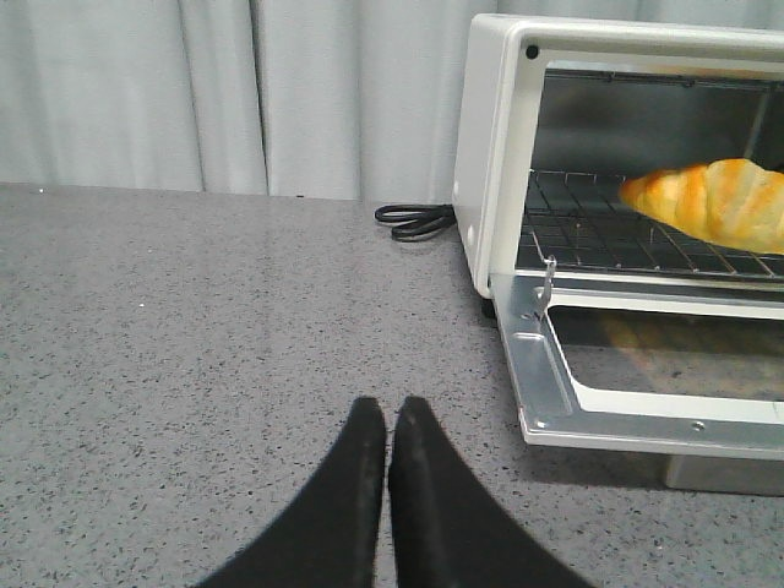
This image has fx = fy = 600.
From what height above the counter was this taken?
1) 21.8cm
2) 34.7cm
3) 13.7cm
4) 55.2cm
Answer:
1) 21.8cm
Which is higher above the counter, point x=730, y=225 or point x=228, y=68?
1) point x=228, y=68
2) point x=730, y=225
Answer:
1) point x=228, y=68
